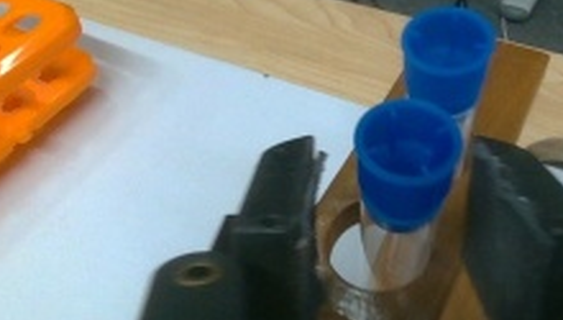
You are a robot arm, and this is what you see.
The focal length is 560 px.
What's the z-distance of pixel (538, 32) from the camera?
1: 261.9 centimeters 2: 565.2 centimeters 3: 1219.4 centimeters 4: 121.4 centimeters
4
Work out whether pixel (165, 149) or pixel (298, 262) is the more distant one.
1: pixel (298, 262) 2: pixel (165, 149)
2
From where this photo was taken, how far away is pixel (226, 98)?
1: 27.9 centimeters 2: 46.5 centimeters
1
